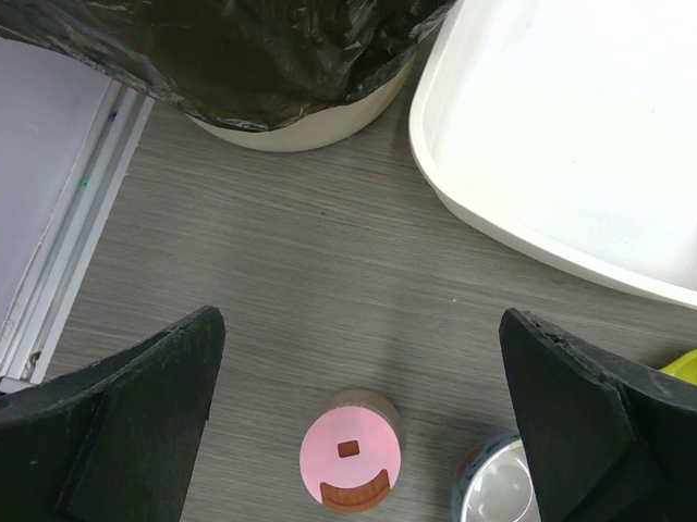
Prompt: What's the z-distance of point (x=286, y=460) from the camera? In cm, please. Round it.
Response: Roughly 32 cm

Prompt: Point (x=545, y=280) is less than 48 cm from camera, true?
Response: Yes

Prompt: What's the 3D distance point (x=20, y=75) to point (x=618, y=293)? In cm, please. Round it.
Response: Roughly 47 cm

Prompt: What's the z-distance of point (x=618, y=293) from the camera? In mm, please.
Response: Roughly 332 mm

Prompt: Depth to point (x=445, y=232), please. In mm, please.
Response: Roughly 351 mm

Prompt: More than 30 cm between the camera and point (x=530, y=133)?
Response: Yes

